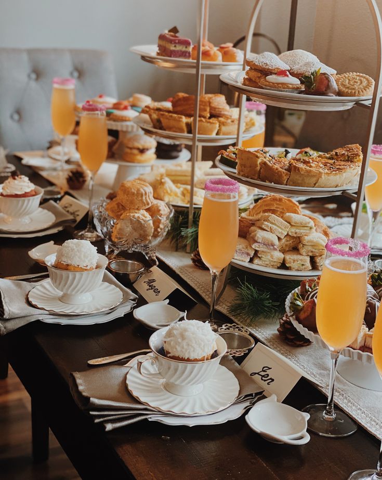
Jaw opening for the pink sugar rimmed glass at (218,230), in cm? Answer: 5.1
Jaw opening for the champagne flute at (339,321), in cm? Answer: 5.0
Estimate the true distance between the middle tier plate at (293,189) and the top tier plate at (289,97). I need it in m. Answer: 0.129
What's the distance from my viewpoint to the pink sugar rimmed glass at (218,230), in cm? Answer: 121.0
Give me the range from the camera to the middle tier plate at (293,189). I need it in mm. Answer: 1262
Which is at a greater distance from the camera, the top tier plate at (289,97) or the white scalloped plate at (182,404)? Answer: top tier plate
